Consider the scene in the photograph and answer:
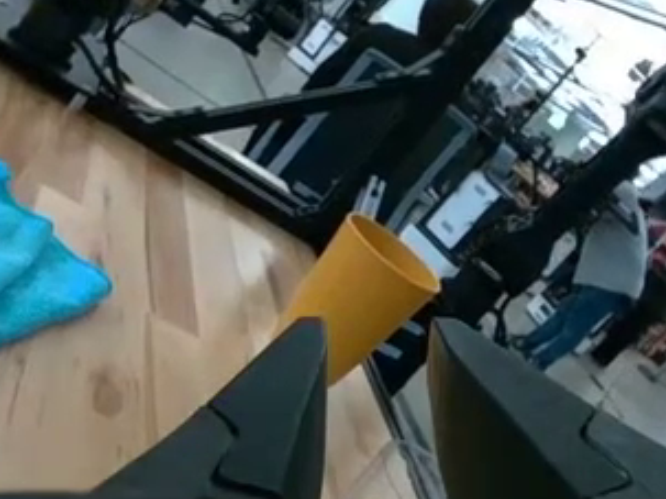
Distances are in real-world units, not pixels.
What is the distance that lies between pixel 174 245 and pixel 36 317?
0.217m

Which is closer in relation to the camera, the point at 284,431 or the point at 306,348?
the point at 284,431

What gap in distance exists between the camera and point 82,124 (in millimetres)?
670

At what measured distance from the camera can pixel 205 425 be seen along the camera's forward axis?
0.071 metres

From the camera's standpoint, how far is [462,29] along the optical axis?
30.37 inches

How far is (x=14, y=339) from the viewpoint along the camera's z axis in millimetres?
366

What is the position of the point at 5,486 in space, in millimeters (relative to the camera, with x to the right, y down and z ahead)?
(-133, 96, 288)

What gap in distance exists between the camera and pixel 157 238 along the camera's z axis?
581 mm

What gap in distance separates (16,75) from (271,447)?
0.680 meters

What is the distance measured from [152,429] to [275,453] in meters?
0.341

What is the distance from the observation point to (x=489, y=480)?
0.274ft

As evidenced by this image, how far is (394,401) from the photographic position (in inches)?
24.62

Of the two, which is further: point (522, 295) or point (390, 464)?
point (522, 295)

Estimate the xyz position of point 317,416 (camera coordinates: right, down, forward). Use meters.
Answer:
(-0.002, 0.020, 0.085)

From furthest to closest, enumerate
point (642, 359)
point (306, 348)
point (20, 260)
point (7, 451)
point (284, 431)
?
point (642, 359) > point (20, 260) > point (7, 451) > point (306, 348) > point (284, 431)

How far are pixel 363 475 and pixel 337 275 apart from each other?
138 mm

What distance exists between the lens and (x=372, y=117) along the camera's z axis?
0.861 meters

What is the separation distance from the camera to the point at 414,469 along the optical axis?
54.3 cm

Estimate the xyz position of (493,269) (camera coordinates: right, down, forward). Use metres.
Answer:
(0.209, 0.026, 0.933)

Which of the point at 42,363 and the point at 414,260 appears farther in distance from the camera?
the point at 414,260

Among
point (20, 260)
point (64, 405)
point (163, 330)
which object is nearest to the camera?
point (64, 405)

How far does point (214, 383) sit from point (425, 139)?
1.419 ft

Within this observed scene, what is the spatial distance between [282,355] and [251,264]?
58.0cm
